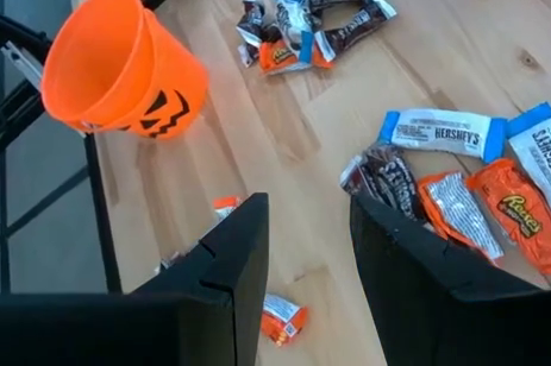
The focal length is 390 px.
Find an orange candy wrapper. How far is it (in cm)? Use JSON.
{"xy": [530, 222], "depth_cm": 24.9}
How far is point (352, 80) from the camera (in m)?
0.359
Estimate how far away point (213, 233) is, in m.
0.080
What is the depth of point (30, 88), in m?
0.636
